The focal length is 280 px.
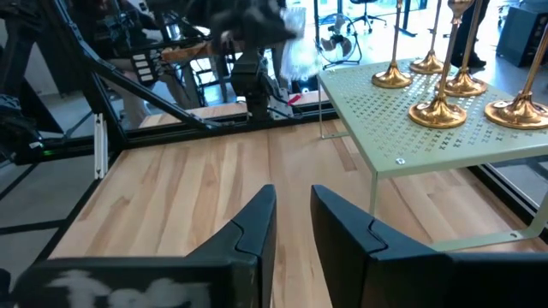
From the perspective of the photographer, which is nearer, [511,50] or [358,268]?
[358,268]

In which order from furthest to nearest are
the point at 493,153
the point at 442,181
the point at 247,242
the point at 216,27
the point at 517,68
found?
the point at 517,68 → the point at 442,181 → the point at 216,27 → the point at 493,153 → the point at 247,242

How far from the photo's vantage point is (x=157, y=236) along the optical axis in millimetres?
456

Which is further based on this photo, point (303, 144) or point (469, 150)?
point (303, 144)

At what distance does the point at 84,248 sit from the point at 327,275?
0.505 m

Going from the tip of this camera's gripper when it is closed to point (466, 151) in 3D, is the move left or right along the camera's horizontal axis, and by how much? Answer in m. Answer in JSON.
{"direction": "right", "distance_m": 0.198}

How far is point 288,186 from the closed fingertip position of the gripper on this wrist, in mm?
410

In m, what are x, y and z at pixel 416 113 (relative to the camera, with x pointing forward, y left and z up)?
(0.360, -0.188, 0.051)

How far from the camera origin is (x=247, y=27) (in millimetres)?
400

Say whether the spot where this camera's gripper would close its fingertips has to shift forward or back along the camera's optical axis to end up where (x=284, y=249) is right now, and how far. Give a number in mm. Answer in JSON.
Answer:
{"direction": "forward", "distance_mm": 296}

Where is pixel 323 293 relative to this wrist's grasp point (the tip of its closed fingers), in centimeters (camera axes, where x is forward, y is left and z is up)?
(23.4, -5.3, -15.7)

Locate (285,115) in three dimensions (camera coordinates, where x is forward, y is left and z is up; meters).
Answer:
(0.696, -0.033, 0.093)

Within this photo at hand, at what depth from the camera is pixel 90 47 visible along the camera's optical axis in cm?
58.7

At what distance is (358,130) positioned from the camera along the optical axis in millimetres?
359

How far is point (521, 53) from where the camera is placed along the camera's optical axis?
2807mm

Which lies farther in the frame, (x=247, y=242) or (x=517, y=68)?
(x=517, y=68)

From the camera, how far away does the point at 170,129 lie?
2.387ft

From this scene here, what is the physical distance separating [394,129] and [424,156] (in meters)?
0.061

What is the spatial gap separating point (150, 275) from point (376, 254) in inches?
1.79

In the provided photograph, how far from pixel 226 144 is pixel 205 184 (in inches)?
5.73

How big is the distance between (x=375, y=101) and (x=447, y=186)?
0.638 feet

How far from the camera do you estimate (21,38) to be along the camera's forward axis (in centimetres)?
53.5

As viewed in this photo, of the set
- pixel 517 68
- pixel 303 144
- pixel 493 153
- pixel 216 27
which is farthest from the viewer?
pixel 517 68

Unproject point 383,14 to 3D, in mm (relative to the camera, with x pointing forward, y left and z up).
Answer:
(3870, -1555, 1939)

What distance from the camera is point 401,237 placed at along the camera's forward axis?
0.066 meters

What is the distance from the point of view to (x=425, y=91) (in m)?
0.423

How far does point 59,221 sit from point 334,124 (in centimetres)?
60.8
